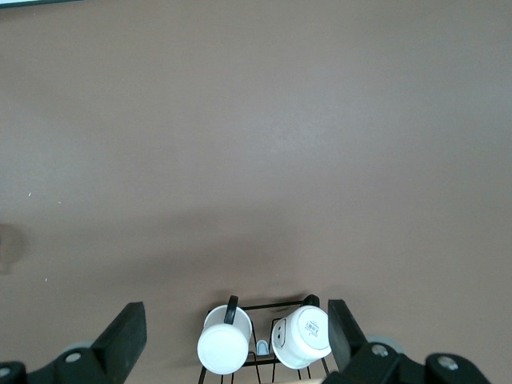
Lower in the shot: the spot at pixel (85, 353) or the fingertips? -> In the shot, the spot at pixel (85, 353) appears lower than the fingertips.
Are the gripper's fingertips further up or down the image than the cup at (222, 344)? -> In the image, the gripper's fingertips appear further up.
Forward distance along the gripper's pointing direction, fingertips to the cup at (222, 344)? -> It's 0.332 m.
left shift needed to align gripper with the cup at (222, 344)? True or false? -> True
